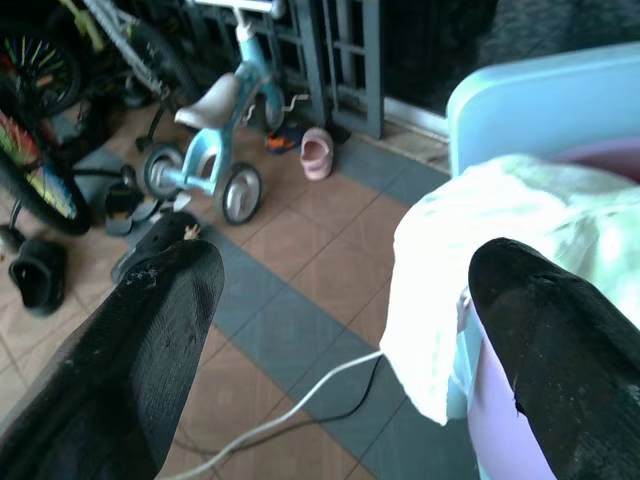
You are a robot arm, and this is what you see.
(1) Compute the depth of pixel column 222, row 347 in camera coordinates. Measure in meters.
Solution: 0.950
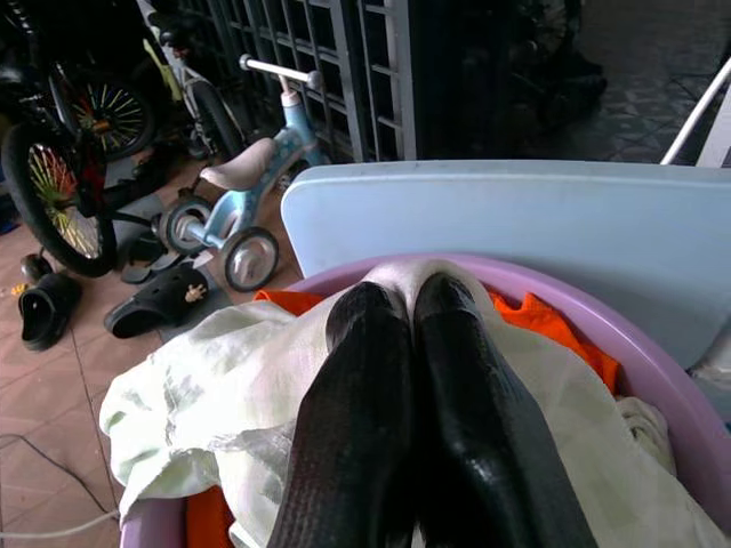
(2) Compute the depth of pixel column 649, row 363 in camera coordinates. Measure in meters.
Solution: 0.280
